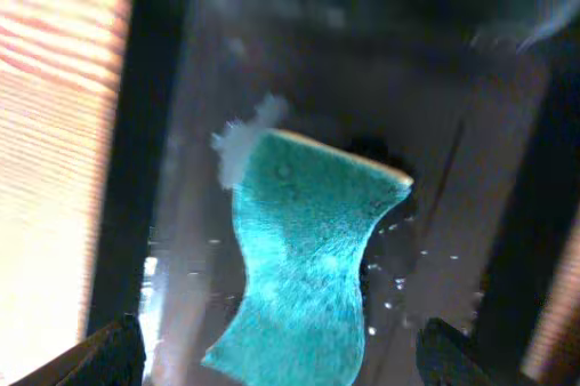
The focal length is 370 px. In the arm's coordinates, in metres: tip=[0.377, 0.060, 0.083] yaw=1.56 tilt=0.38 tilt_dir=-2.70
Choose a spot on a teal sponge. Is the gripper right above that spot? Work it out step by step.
Teal sponge: pixel (301, 263)
Spot straight below the gripper: (304, 268)
Error right in the image ≈ -0.001 m
Error up in the image ≈ 0.002 m
Image right, in the arm's axes = (cos(yaw), sin(yaw)) = (cos(1.56), sin(1.56)) = (0.011, 1.000)
Image up, in the arm's axes = (-sin(yaw), cos(yaw)) = (-1.000, 0.011)
Move = error right × image right + error up × image up = -0.001 × (0.011, 1.000) + 0.002 × (-1.000, 0.011) = (-0.002, -0.001) m
New position = tip + move = (0.377, 0.060) + (-0.002, -0.001) = (0.375, 0.059) m
Distance to move = √((-0.002)² + (-0.001)²) = 0.002 m
Lined up (within 0.02 m)? 0.002 < 0.02, so yes
